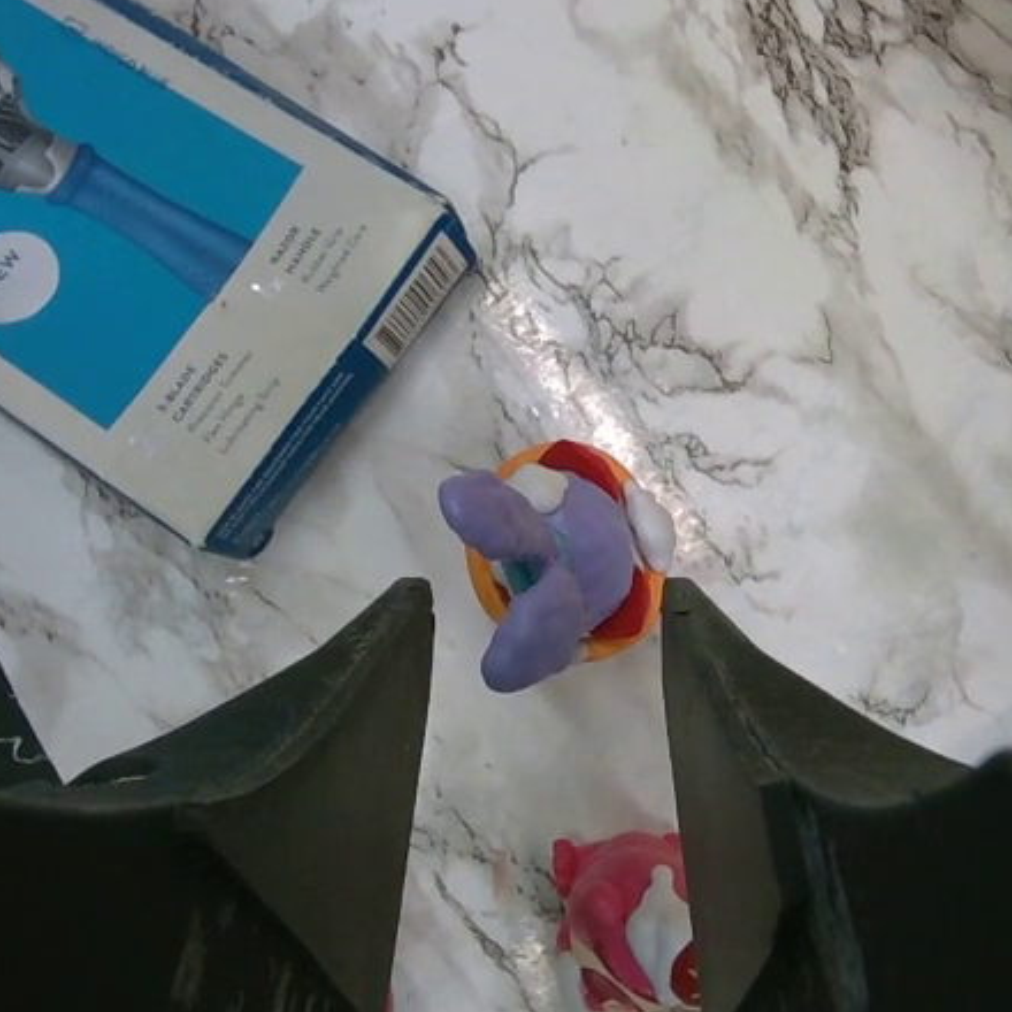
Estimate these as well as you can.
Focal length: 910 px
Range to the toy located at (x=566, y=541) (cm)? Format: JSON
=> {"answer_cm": 18.2}
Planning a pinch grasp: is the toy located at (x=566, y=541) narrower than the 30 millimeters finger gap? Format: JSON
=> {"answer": false}
